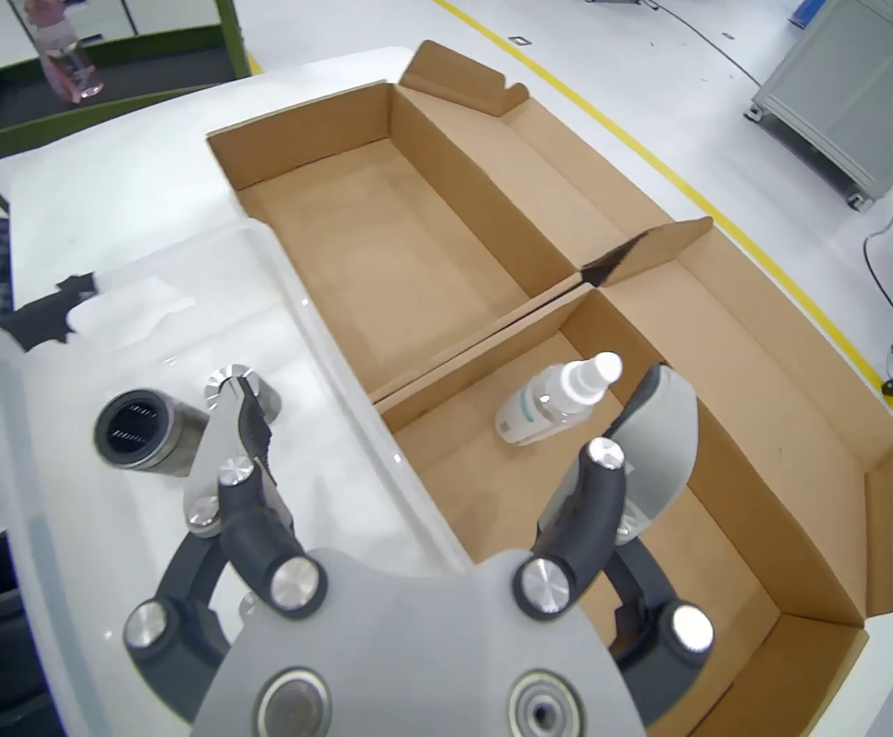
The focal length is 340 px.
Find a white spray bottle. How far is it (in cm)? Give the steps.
Position in the image: (552, 407)
Opposite edges: (547, 367), (571, 426)
Size in pixels = sqrt((571 - 547)^2 + (426 - 367)^2) = 64 px
True size ≈ 4.0 cm
Depth = focal length * true size / size in pixels = 340 * 4.0 / 64 = 21.2 cm
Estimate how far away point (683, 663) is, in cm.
5.7
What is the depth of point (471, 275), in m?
0.34
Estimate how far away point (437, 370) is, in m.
0.23
